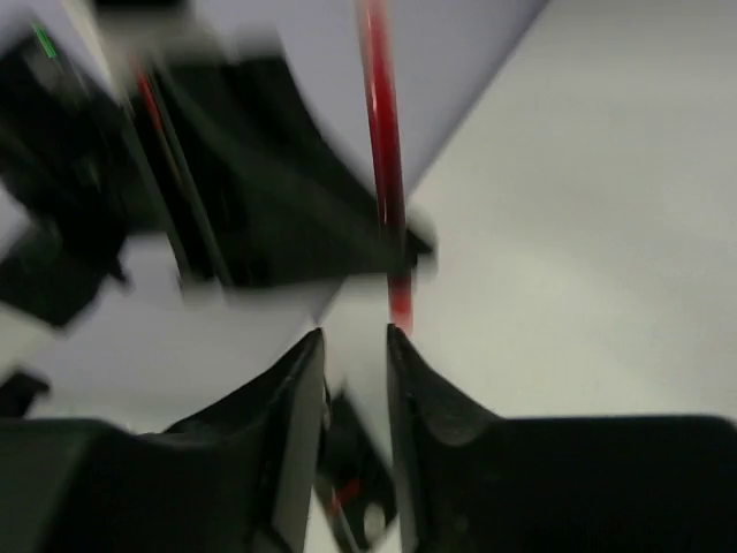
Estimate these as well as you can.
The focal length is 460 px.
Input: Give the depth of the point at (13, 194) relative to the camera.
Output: 0.237m
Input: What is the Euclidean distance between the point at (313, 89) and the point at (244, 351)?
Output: 0.413m
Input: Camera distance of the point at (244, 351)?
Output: 0.732m
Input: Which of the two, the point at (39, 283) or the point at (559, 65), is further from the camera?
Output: The point at (559, 65)
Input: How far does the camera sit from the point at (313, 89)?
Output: 0.624m
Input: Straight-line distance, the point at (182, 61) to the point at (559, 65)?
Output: 0.577m
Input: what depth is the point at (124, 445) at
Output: 0.039m
